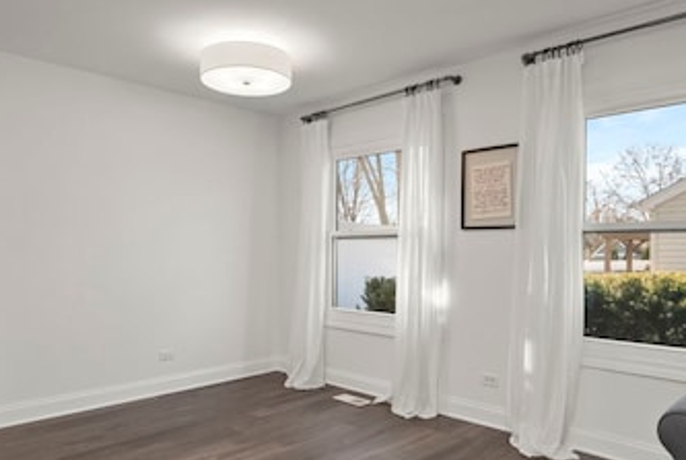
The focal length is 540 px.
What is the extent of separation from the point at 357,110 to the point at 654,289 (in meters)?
2.72

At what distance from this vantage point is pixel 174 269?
4631 millimetres

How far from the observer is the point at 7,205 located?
3.71 m

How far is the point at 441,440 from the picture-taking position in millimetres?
3426

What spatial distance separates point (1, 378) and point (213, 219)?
6.77ft

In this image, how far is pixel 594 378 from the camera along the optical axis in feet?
10.6

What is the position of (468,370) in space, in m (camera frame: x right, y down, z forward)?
(0.91, 1.03, 3.86)

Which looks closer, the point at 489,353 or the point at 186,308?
the point at 489,353

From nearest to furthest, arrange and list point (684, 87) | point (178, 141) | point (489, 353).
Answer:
point (684, 87) → point (489, 353) → point (178, 141)

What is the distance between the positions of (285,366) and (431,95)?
298 cm

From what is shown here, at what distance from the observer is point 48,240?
154 inches

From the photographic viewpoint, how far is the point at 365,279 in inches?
190

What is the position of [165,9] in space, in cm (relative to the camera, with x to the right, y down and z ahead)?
(-100, -122, 306)

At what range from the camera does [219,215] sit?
4.95 meters

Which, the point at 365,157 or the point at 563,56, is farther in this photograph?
the point at 365,157

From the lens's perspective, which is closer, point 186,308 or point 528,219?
point 528,219

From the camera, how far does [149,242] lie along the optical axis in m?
4.47

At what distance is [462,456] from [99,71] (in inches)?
148

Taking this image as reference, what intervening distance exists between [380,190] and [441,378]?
1.67 m

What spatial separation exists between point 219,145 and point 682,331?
152 inches

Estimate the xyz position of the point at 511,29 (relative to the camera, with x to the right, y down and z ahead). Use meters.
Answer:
(1.04, -1.22, 3.40)

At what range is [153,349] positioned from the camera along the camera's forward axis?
446 centimetres

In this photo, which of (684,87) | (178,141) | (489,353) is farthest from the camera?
(178,141)
